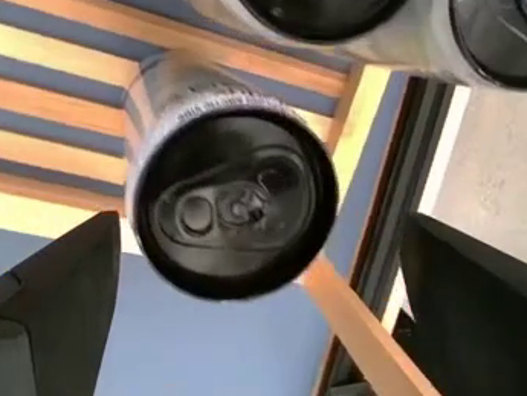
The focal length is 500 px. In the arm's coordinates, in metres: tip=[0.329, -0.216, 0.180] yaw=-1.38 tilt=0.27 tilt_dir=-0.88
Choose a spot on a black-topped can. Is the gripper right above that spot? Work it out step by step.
Black-topped can: pixel (236, 198)
Where the gripper would land: (250, 217)
Offset right in the image ≈ -0.004 m
Offset up in the image ≈ 0.006 m
Image right, in the arm's axes = (cos(yaw), sin(yaw)) = (cos(-1.38), sin(-1.38)) = (0.190, -0.982)
Image up, in the arm's axes = (-sin(yaw), cos(yaw)) = (0.982, 0.190)
Move = offset right × image right + offset up × image up = -0.004 × (0.190, -0.982) + 0.006 × (0.982, 0.190) = (0.005, 0.005) m
New position = tip + move = (0.329, -0.216) + (0.005, 0.005) = (0.334, -0.211) m
Distance to move = √(0.005² + 0.005²) = 0.007 m
Lined up (within 0.02 m)? 0.007 < 0.02, so yes
